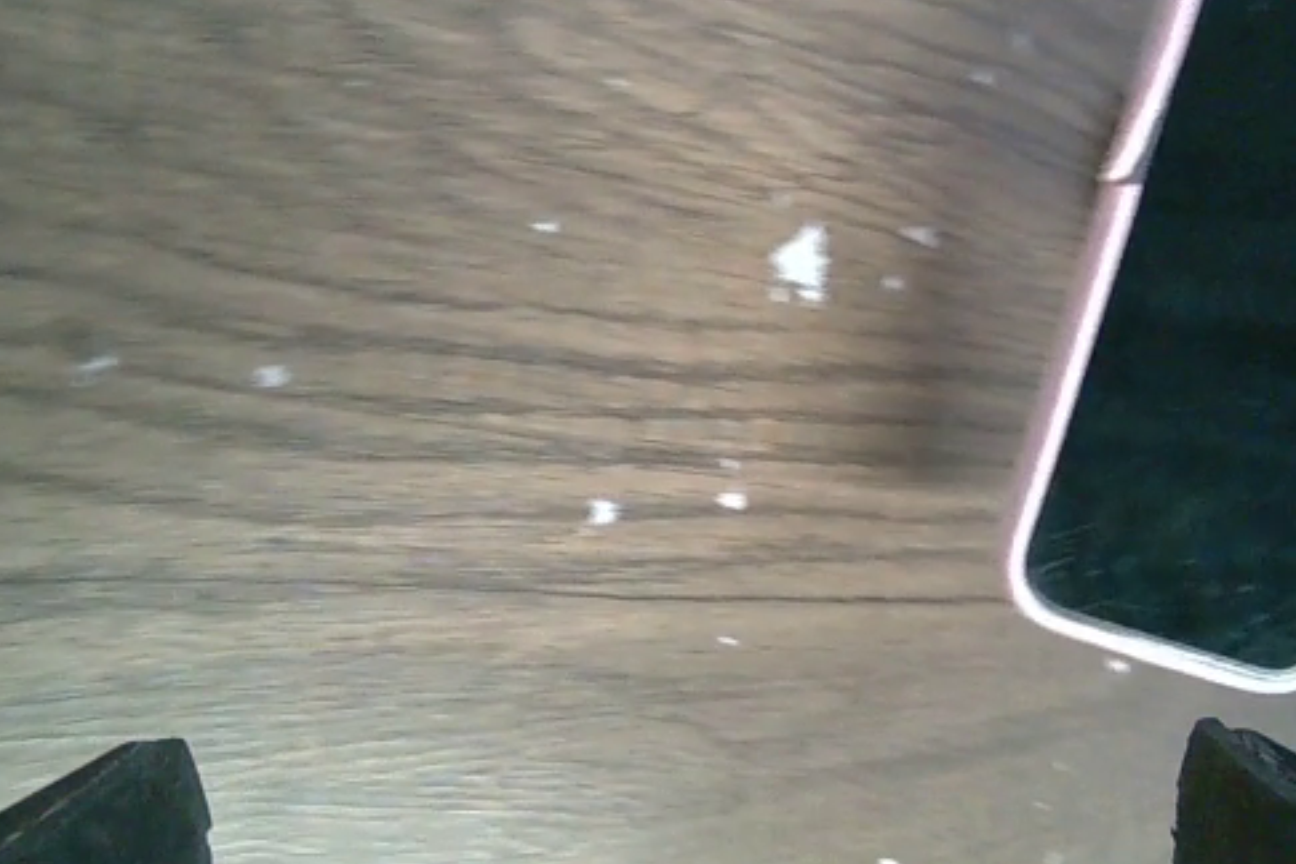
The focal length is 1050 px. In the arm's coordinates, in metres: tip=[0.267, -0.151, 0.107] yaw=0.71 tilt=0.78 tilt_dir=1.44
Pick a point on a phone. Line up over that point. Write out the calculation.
Phone: pixel (1233, 409)
Going straight down, the gripper lands at: (337, 652)
Offset right in the image ≈ 0.159 m
Offset up in the image ≈ 0.041 m
Image right, in the arm's axes = (cos(yaw), sin(yaw)) = (cos(0.71), sin(0.71)) = (0.758, 0.652)
Image up, in the arm's axes = (-sin(yaw), cos(yaw)) = (-0.652, 0.758)
Move = offset right × image right + offset up × image up = 0.159 × (0.758, 0.652) + 0.041 × (-0.652, 0.758) = (0.094, 0.135) m
Target = tip + move = (0.267, -0.151) + (0.094, 0.135) = (0.361, -0.016) m
Distance to move = √(0.094² + 0.135²) = 0.165 m
Already lined up (within 0.02 m)? 0.165 ≥ 0.02, so no
